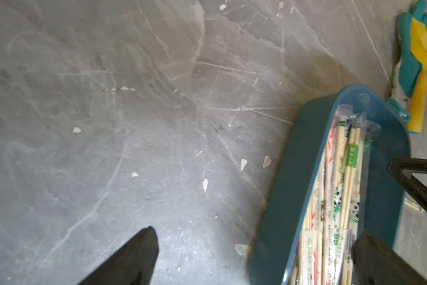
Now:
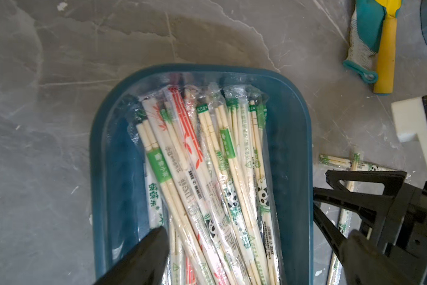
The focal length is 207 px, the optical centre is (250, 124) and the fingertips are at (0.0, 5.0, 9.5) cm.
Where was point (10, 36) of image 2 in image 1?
[187, 19]
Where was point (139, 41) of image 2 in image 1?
[263, 45]
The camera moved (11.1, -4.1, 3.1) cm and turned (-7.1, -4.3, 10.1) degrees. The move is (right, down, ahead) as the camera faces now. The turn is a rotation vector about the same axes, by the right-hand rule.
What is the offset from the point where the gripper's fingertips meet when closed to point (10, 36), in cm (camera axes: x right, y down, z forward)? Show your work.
In image 1: (187, 19)
Lens distortion: small
Corrected for the turn = (187, 19) rotated by (7.1, 4.3, -10.1) degrees = (179, 0)
Shift in x = 179 - 10 = 169 px
Pixels from centre = 179 - 250 = -71 px
Depth = (focal length × move right - pixels from centre × move ahead) / shift = (207 × 11.1 - (-71) × 3.1) / 169 = (2297.7 - (-220.1)) / 169 = 2517.8 / 169 = 14.9 cm
Right of the camera ≈ -17.4 cm
Down from the camera ≈ -6.0 cm
From the fingertips = (right, down, depth) - fingertips = (-17.4, -6.0, 14.9) - (0.0, 5.0, 9.5) = (-17.4, -11.0, 5.4) cm
Between the fingers? no
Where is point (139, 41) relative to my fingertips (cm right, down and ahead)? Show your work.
In image 1: (263, 45)
Lens distortion: small
Corrected for the turn = (263, 45) rotated by (7.1, 4.3, -10.1) degrees = (262, 11)
Shift in x = 262 - 139 = 123 px
Pixels from centre = 262 - 250 = 12 px
Depth = (focal length × move right - pixels from centre × move ahead) / shift = (207 × 11.1 - 12 × 3.1) / 123 = (2297.7 - 37.2) / 123 = 2260.5 / 123 = 18.4 cm
Right of the camera ≈ -9.9 cm
Down from the camera ≈ -7.0 cm
From the fingertips = (right, down, depth) - fingertips = (-9.9, -7.0, 18.4) - (0.0, 5.0, 9.5) = (-9.9, -12.0, 8.9) cm
Between the fingers? no
